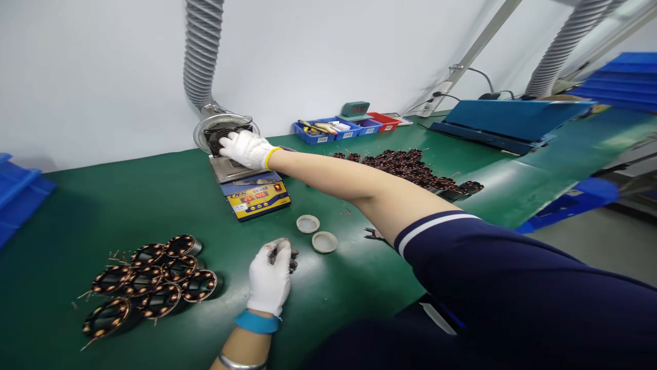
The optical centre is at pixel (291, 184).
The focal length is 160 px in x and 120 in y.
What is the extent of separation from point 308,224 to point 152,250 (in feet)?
1.04

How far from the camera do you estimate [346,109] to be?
0.80 m

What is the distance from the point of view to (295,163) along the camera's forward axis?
254 mm

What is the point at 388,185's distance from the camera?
0.601ft

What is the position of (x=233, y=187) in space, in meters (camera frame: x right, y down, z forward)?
(-0.134, 0.008, 0.372)

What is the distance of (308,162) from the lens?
24.0 cm

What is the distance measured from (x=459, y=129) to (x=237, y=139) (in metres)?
1.08

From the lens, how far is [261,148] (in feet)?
0.98

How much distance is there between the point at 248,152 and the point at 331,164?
0.16 m

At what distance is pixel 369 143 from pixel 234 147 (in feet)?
2.20

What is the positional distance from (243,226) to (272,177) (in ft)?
0.57

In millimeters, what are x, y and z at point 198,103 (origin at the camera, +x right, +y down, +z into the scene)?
(-284, -332, 491)

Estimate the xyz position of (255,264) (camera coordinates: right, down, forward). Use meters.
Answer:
(-0.057, 0.168, 0.253)

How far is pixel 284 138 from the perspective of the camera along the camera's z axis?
76.2cm

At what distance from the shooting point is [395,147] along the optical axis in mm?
749

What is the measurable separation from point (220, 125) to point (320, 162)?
32.2cm

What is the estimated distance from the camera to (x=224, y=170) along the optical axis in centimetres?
40.0

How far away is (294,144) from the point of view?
28.05 inches
